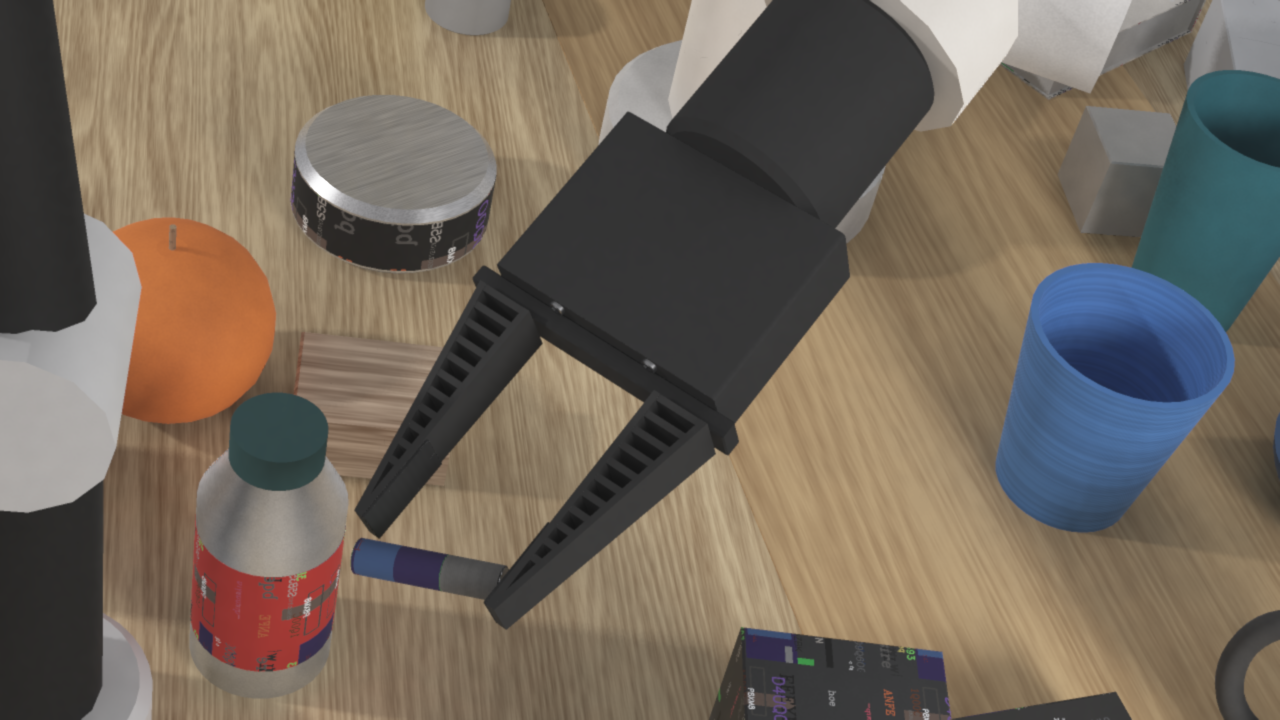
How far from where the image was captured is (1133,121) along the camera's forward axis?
0.950 meters

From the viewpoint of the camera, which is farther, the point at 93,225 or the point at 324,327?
the point at 324,327

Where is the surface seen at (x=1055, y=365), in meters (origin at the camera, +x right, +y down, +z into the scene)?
(0.155, 0.002, 0.752)

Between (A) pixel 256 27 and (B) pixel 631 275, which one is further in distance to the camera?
(A) pixel 256 27

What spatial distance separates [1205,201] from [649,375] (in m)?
0.375

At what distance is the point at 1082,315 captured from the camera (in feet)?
2.653

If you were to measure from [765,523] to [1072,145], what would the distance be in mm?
297

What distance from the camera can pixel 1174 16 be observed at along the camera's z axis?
1.080m

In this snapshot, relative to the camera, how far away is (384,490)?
0.568m

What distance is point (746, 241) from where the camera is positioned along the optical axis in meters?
0.582

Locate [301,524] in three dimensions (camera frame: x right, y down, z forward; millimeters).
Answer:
(-106, 51, 629)

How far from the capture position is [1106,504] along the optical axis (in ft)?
2.600

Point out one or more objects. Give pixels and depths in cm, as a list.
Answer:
- battery (425,568): 55.9 cm

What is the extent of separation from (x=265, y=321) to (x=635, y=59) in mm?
264

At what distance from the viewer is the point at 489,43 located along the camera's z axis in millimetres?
976

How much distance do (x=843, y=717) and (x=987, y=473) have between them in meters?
0.235

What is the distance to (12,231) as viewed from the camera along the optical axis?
1.560ft

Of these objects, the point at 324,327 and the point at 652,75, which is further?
the point at 652,75
